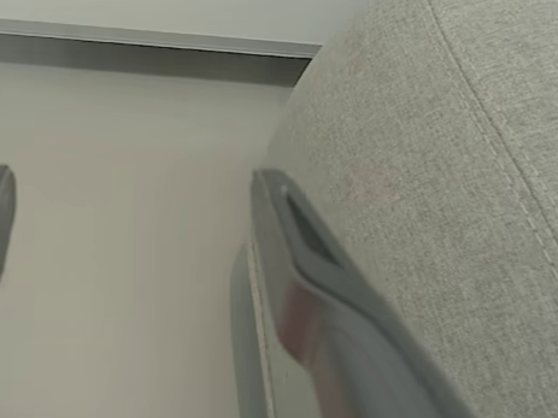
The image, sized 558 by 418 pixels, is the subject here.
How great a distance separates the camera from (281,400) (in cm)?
36.4

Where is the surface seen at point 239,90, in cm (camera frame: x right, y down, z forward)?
(-4.7, -14.4, 73.3)

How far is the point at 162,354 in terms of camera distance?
50.9 cm

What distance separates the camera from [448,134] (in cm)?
26.9

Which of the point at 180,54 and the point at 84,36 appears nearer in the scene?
the point at 84,36

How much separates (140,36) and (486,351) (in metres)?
0.534

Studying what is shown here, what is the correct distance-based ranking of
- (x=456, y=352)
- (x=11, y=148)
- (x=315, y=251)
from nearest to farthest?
(x=315, y=251) < (x=456, y=352) < (x=11, y=148)

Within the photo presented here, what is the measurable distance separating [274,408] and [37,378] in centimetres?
20.9

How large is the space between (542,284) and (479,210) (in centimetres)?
3.5

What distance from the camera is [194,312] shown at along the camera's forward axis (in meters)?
0.541

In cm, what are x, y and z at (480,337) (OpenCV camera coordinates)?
(6.4, 4.2, 22.8)

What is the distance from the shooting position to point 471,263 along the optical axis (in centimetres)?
24.0

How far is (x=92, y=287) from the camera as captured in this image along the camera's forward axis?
526 millimetres

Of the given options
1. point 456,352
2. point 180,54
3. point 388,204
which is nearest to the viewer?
point 456,352

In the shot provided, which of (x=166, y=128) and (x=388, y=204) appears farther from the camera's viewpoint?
(x=166, y=128)

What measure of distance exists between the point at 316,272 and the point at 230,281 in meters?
0.488

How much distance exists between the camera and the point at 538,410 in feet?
0.687

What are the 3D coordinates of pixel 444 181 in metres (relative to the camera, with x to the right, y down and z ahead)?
(0.063, -0.012, 0.261)

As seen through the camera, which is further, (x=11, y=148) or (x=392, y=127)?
(x=11, y=148)

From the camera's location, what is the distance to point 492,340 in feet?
0.740

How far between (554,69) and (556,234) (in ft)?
0.254

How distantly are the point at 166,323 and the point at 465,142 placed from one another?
340 millimetres

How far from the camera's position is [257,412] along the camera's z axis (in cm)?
50.5
